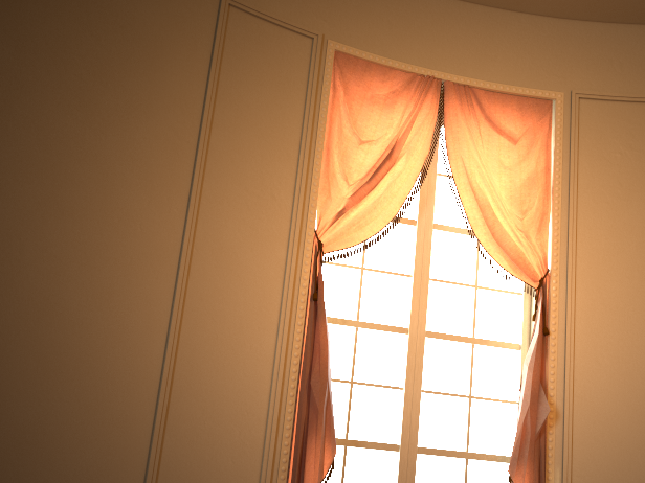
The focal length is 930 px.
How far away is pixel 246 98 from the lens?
15.6 feet

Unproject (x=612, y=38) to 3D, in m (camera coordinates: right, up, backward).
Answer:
(1.71, 1.21, -5.38)

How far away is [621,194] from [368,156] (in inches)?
56.4

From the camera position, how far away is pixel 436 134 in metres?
5.13

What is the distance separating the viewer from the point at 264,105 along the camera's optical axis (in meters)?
4.80

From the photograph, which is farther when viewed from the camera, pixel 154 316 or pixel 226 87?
pixel 226 87

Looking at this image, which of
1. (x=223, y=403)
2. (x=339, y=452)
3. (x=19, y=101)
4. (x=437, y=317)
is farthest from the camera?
(x=437, y=317)

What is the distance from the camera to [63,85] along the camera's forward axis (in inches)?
165

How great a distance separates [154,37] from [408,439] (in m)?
2.33

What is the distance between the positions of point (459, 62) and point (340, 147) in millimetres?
935

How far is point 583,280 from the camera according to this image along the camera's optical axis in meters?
4.89

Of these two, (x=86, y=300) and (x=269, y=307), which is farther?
(x=269, y=307)

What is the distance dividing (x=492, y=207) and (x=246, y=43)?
5.09ft

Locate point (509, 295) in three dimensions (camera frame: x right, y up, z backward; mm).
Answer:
(1044, -301, -5120)

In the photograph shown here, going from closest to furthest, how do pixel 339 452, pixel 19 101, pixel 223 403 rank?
pixel 19 101, pixel 223 403, pixel 339 452

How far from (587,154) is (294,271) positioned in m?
1.83

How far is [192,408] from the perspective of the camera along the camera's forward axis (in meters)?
4.22

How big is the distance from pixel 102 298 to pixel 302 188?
1.17 meters

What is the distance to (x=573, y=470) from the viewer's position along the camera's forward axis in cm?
456

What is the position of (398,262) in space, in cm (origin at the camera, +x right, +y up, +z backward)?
(41, -12, -505)

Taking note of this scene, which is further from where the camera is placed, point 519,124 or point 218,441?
point 519,124

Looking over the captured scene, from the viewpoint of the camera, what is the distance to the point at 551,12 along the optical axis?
5.40 m

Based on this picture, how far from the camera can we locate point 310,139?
486 centimetres
